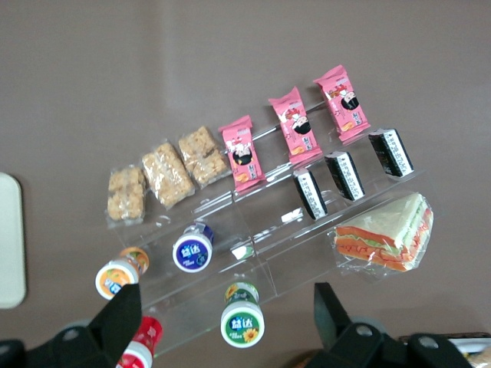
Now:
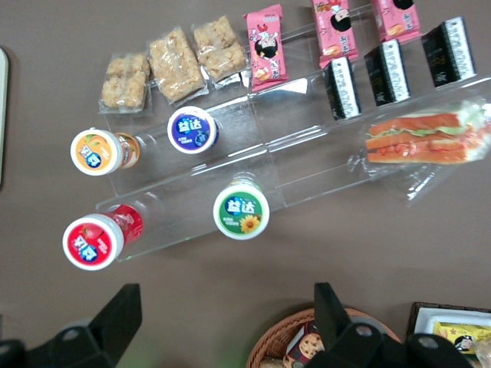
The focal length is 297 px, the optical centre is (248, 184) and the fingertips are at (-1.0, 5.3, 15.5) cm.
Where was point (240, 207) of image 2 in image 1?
[241, 324]
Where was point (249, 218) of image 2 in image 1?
[249, 331]
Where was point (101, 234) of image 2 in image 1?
[135, 360]
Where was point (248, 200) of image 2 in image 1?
[246, 318]
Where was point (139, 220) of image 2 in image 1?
[159, 327]
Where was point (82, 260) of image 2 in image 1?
out of view
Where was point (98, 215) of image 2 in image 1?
[130, 344]
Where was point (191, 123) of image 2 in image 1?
[191, 248]
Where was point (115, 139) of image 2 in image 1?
[130, 267]
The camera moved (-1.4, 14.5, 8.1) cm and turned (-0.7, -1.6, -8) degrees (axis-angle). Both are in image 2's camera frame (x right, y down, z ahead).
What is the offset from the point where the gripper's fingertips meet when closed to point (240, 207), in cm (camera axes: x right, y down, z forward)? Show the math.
In image 1: (241, 324)
Lens distortion: small
With the camera's turn undone = (241, 324) rotated by (0.7, 1.6, 8) degrees = (230, 318)
Disparity in y = 318 − 207 = 111 px
Pixels from centre = 318 − 184 = 134 px
Depth = (focal length × move down − pixels from centre × move ahead) ÷ disparity = (297 × 14.5 − 134 × 8.1) ÷ 111 = (4306.5 − 1085.4) ÷ 111 = 3221.1 ÷ 111 = 29.0 cm
Right of the camera = (x − centre x) × depth ÷ focal length = (240 − 248) × 29.0 ÷ 297 = -0.8 cm
Down from the camera = (y − centre y) × depth ÷ focal length = (207 − 184) × 29.0 ÷ 297 = 2.2 cm
Offset = (right, down, depth) − fingertips = (-0.8, 2.2, 29.0) − (-1.0, 5.3, 15.5) = (0.2, -3.1, 13.5) cm
Between the fingers? no
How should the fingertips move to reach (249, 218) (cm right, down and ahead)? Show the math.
In image 1: (249, 331)
Lens distortion: small
With the camera's turn undone = (249, 331) rotated by (0.7, 1.6, 8) degrees = (237, 326)
Disparity in y = 326 − 218 = 108 px
Pixels from centre = 326 − 184 = 142 px
Depth = (focal length × move down − pixels from centre × move ahead) ÷ disparity = (297 × 14.5 − 142 × 8.1) ÷ 108 = (4306.5 − 1150.2) ÷ 108 = 3156.3 ÷ 108 = 29.2 cm
Right of the camera = (x − centre x) × depth ÷ focal length = (249 − 248) × 29.2 ÷ 297 = 0.1 cm
Down from the camera = (y − centre y) × depth ÷ focal length = (218 − 184) × 29.2 ÷ 297 = 3.3 cm
Offset = (right, down, depth) − fingertips = (0.1, 3.3, 29.2) − (-1.0, 5.3, 15.5) = (1.1, -2.0, 13.7) cm
Between the fingers? no
